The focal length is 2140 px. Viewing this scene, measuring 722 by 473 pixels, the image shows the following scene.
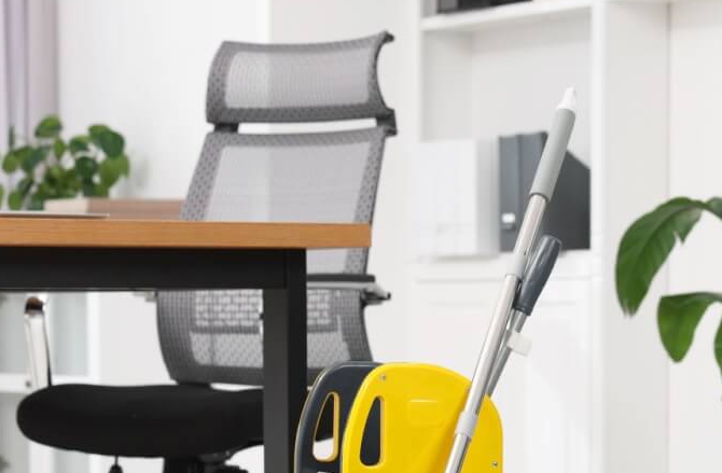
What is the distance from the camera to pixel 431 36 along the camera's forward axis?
5.58 meters

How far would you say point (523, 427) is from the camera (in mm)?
5204

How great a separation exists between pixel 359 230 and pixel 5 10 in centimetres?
333

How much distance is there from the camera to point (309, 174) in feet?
13.4

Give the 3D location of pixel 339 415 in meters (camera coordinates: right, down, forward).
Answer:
(-0.02, 0.21, 2.47)

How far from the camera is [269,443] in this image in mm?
2878

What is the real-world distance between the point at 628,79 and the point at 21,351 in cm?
177

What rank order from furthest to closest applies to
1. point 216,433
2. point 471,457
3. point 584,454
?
point 584,454 > point 216,433 > point 471,457

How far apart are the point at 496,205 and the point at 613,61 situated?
447mm

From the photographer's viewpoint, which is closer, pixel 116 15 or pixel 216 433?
pixel 216 433

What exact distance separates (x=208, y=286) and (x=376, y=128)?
4.05ft

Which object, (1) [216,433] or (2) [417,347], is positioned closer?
(1) [216,433]

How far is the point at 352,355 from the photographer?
12.7 ft

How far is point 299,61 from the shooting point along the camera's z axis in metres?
4.14

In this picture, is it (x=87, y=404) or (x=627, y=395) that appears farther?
(x=627, y=395)

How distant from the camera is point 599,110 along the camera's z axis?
5.09 meters

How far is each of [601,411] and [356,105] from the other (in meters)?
1.28

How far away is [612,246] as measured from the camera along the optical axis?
504cm

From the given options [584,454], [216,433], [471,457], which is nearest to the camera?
[471,457]

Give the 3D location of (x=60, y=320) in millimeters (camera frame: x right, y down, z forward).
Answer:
(-789, 220, 5612)

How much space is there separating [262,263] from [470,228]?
2370mm

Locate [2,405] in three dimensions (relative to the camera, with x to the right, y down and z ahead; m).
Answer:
(-0.97, 0.46, 5.74)

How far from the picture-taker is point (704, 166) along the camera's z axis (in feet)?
16.7
